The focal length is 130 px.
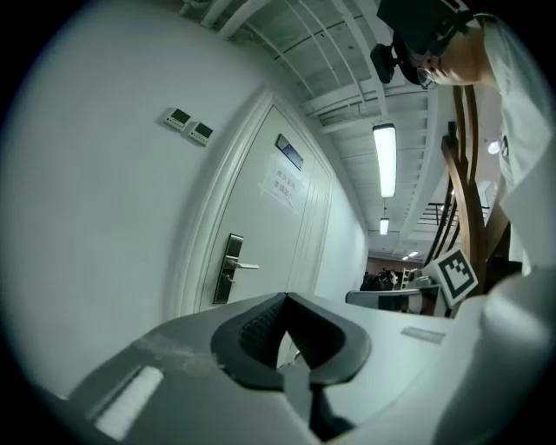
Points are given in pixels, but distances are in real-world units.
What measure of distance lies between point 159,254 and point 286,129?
100.6cm

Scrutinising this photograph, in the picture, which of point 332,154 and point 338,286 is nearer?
point 332,154

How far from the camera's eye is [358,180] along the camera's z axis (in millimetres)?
1821

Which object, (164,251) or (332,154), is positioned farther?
(332,154)

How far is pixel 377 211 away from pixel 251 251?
9.293ft

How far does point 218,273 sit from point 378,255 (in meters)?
5.560

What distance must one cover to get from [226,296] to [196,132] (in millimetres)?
755

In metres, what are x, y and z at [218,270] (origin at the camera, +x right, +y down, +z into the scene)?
(-0.278, 0.213, 0.546)

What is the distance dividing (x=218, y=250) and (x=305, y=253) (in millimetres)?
688

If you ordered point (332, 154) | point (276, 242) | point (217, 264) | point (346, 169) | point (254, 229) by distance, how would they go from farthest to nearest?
point (346, 169) > point (332, 154) > point (276, 242) > point (254, 229) > point (217, 264)

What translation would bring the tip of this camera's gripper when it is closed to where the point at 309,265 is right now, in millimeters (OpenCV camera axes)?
(250, 304, 974)

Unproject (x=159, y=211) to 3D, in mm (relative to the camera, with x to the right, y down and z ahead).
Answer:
(-420, -43, 363)

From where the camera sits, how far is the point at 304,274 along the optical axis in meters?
1.039

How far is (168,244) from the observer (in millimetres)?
391

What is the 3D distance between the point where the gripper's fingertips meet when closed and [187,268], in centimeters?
49.9

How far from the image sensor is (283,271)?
0.858m

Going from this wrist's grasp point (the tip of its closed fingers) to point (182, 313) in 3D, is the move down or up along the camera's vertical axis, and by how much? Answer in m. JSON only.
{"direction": "down", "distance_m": 0.314}

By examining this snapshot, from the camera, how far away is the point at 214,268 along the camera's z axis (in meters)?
0.531

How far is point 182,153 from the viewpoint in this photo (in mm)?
394

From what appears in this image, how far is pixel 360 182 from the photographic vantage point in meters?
1.830

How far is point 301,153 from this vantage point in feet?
3.042

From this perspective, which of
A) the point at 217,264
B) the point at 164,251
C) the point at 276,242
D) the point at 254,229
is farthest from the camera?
the point at 276,242

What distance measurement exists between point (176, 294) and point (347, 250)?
2066mm

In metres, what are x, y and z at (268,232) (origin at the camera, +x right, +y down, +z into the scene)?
(-0.067, 0.048, 0.743)

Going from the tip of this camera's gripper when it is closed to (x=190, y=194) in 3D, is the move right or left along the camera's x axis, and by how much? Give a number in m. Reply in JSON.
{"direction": "left", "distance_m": 0.348}

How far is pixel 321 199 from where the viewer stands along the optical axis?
3.861 feet

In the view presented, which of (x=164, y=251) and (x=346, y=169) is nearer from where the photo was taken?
(x=164, y=251)
